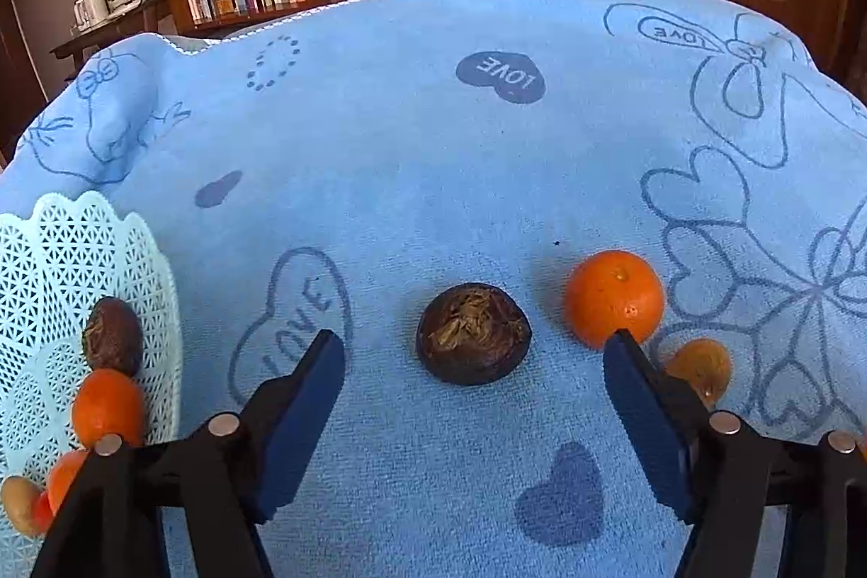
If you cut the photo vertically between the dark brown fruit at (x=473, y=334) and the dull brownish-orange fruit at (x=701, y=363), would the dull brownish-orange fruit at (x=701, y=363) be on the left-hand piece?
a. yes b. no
b.
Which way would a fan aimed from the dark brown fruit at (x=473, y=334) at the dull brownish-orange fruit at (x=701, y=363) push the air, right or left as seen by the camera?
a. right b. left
a.
